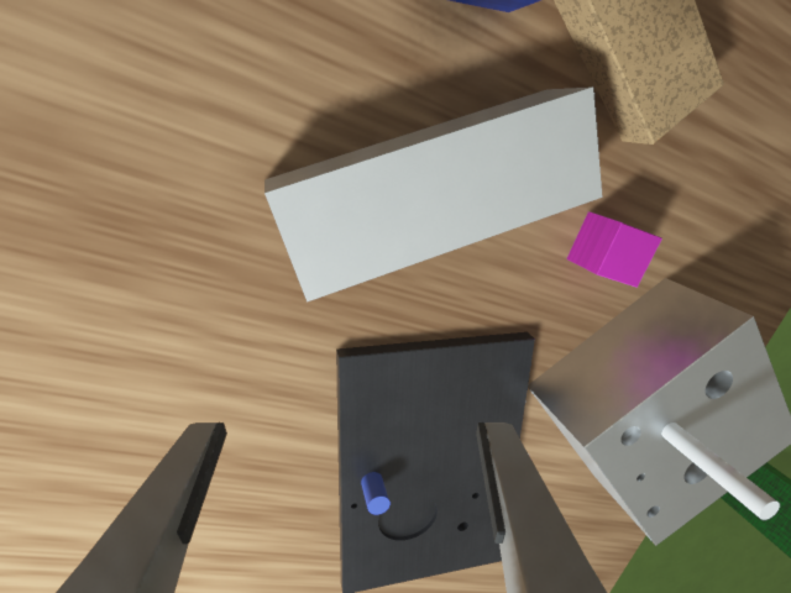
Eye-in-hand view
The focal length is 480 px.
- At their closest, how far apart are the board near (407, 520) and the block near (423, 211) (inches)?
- 1.8 inches
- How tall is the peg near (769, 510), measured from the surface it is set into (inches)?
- 2.2 inches
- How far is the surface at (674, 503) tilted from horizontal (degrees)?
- 0 degrees
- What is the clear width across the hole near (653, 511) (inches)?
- 0.3 inches
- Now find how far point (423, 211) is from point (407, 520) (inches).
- 8.1 inches
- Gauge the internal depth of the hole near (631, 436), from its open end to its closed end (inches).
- 0.2 inches
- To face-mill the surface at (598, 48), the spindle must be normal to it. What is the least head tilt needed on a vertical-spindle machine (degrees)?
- 90 degrees
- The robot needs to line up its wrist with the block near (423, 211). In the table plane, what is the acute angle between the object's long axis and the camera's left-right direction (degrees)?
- 16 degrees
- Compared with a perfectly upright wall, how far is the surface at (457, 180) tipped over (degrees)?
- 90 degrees
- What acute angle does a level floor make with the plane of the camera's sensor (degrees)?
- 26 degrees
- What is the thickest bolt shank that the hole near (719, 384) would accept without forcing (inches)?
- 0.7 inches
